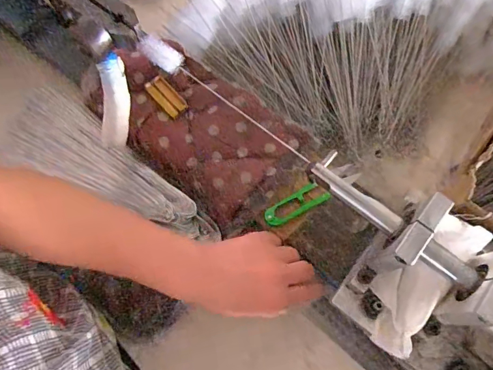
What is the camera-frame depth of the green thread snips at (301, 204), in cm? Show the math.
Edge pixels: (268, 226), (325, 191)
Actual size across the line of sight ≈ 7.0 cm
Size in pixels = √((325 - 268)² + (226 - 191)²) = 67 px
Focal length ≈ 400 px
Depth = focal length × actual size / size in pixels = 400 × 7.0 / 67 = 41.8 cm
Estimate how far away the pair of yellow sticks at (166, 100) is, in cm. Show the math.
Edge pixels: (150, 81), (182, 113)
Actual size across the line of sight ≈ 5.1 cm
Size in pixels = √((182 - 150)² + (113 - 81)²) = 45 px
Depth = focal length × actual size / size in pixels = 400 × 5.1 / 45 = 45.3 cm
